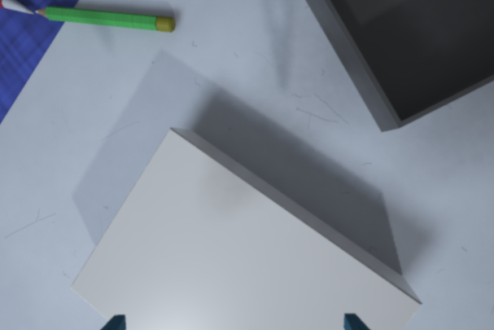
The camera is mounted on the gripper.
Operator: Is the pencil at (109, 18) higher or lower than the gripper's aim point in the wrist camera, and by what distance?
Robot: 0.12 m up
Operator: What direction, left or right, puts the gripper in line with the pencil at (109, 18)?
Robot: Left
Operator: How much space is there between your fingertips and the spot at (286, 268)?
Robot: 0.04 m
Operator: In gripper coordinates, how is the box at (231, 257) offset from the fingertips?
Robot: 0.00 m left, 0.00 m up and 0.04 m forward
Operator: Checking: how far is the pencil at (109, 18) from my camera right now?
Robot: 0.21 m
